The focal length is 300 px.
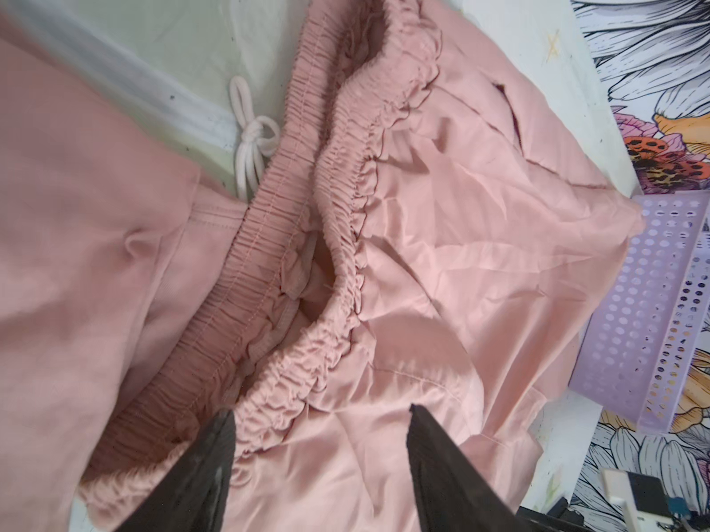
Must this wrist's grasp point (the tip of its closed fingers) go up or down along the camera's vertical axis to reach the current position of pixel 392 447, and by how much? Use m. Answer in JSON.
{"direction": "down", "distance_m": 0.064}

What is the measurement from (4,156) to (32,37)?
2.22 inches

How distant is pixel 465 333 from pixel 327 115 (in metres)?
0.23

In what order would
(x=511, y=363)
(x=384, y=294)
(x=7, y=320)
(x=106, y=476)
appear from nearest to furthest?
(x=7, y=320)
(x=106, y=476)
(x=384, y=294)
(x=511, y=363)

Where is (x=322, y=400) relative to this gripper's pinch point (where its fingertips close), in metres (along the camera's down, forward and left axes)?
(0.020, 0.069, 0.007)

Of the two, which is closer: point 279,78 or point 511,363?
point 279,78

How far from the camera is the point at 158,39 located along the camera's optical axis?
126 millimetres

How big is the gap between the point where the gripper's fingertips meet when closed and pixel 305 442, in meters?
0.09

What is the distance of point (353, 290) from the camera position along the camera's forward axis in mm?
162

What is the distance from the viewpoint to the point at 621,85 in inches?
16.35

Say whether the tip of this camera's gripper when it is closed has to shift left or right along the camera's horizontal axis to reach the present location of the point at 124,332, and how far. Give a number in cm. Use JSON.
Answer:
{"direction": "left", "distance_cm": 8.4}

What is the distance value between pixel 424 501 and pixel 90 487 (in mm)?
133

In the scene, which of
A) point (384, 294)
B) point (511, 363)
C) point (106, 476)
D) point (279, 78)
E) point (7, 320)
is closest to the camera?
point (7, 320)

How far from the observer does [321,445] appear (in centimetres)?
17.1

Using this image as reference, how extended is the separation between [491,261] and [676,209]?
388 millimetres

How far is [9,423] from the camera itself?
0.10m

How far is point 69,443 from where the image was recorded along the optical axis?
10.6 centimetres

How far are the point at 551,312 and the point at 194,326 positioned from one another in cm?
39.0

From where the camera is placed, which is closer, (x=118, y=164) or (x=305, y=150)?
(x=118, y=164)

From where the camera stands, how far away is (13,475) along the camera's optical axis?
0.10 m

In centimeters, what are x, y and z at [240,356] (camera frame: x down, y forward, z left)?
(4.7, 16.1, 6.4)

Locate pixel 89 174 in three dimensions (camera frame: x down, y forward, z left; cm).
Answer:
(-3.1, 9.7, 9.6)

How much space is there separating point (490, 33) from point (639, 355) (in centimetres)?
46.0

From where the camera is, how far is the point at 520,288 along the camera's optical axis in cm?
35.1

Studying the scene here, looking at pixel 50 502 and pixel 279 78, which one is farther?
pixel 279 78

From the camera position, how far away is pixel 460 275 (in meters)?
0.28

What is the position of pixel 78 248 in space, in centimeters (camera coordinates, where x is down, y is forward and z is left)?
(-0.6, 10.4, 10.6)
